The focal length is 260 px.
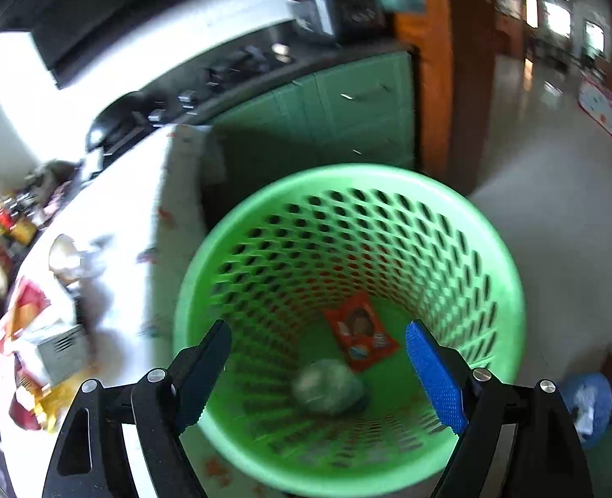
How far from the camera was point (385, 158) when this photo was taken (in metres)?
0.886

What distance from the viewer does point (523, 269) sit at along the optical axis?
32.56 inches

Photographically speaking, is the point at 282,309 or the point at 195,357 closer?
the point at 195,357

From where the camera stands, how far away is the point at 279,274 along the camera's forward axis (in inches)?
12.06

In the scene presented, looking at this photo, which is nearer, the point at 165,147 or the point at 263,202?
the point at 263,202

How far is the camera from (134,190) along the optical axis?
13.62 inches

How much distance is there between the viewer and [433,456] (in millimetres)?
97

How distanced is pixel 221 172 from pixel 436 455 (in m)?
0.717

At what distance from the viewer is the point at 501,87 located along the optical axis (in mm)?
1729

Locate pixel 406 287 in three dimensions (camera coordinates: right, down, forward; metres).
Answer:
(0.136, 0.052, 0.331)

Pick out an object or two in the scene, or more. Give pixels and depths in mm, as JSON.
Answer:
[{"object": "crumpled pale ball", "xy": [328, 387], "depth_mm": 269}, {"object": "orange wrapper", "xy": [360, 330], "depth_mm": 366}, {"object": "green basket", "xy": [486, 246], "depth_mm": 167}]

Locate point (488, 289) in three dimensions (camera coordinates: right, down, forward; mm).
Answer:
(143, 31, 166)

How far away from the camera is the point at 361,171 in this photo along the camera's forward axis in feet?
0.791

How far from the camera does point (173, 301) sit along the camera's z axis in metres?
0.223

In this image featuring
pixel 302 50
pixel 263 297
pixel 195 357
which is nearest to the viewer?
pixel 195 357

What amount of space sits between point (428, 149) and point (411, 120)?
0.476 ft

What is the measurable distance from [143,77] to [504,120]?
233.7 cm

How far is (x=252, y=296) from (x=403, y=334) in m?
0.224
